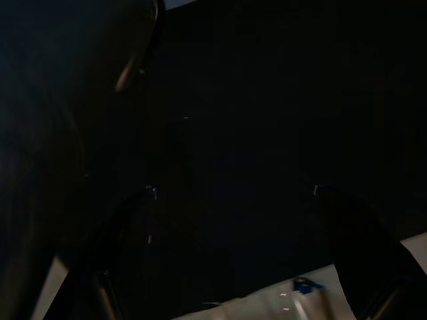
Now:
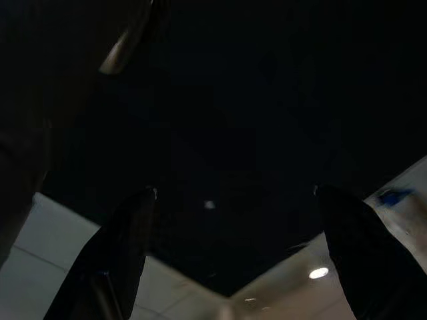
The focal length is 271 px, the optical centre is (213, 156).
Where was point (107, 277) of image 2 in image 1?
on the gripper
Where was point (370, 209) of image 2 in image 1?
on the gripper
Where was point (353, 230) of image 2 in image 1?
on the gripper
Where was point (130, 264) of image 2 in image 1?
on the gripper
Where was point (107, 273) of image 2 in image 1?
on the gripper
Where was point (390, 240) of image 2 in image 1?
on the gripper
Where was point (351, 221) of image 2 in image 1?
on the gripper
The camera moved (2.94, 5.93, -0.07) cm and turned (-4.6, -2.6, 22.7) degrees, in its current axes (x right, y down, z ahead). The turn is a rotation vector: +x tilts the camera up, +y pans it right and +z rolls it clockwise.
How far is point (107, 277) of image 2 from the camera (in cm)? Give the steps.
Match in image 1: it moves with the camera, so can't triangulate
Depth ~ 6.5 cm
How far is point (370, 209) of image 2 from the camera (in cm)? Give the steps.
Match in image 1: it moves with the camera, so can't triangulate
Depth ~ 8.3 cm
